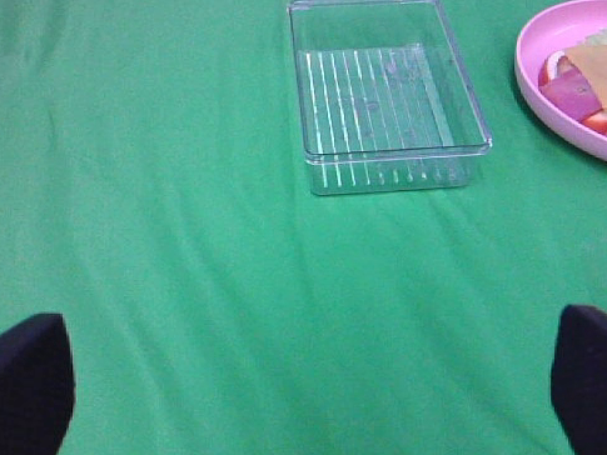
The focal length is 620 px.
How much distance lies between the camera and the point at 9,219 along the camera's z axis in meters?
0.450

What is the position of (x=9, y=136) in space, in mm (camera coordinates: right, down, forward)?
(-236, -73, 499)

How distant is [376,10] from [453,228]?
22.2 cm

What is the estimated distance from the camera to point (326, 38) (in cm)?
56.2

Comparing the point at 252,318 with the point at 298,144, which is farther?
the point at 298,144

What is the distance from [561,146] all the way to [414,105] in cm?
12.2

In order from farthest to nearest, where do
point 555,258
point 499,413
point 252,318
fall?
point 555,258, point 252,318, point 499,413

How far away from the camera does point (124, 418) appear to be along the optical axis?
1.205 feet

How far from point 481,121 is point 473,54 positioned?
0.151 metres

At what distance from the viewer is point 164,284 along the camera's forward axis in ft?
1.372

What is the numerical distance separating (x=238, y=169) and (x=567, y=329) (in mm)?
381

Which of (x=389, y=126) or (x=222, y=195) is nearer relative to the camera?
(x=222, y=195)

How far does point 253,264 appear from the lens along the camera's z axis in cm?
42.8

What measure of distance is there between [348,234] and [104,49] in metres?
0.300

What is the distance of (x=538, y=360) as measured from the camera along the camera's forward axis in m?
0.388

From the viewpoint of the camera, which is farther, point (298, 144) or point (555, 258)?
point (298, 144)

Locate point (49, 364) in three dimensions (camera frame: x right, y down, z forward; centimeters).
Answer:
(-4.5, 2.4, 11.2)

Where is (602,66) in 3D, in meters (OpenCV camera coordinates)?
(0.249, -0.134, 0.508)

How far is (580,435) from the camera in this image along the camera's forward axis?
11.4 cm

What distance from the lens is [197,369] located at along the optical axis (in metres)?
0.384

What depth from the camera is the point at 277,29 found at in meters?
0.586

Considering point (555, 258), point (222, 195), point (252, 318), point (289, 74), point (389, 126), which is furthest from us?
point (289, 74)
